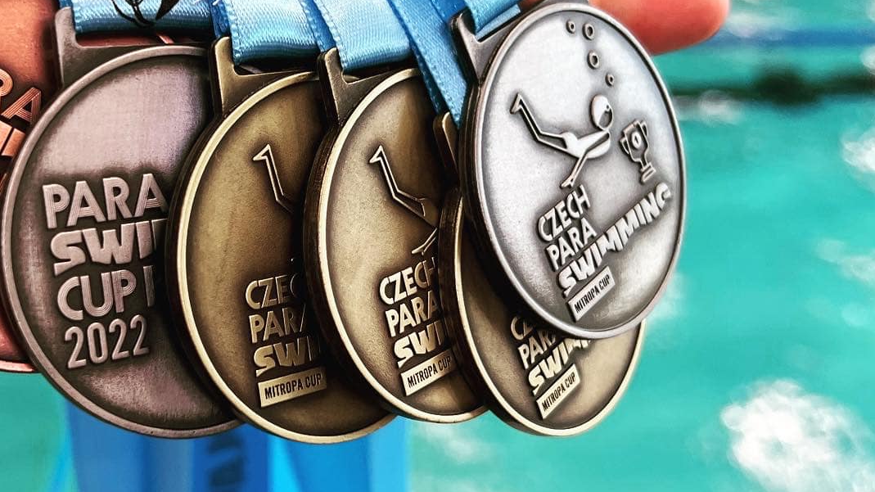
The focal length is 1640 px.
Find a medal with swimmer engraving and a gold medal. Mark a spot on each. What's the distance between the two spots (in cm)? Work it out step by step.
Medal with swimmer engraving: at (107, 236), depth ≈ 22.8 cm
Gold medal: at (259, 259), depth ≈ 23.3 cm
Difference in the image plane ≈ 2.1 cm
Depth difference = 23.3 - 22.8 = 0.5 cm
Distance = √(difference in the image plane² + depth difference²) = √(2.1² + 0.5²) = 2.2 cm
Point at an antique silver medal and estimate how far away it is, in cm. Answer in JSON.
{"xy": [573, 165], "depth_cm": 25.2}
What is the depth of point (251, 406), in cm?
22.6
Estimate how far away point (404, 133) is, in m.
0.246
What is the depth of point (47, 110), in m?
0.227
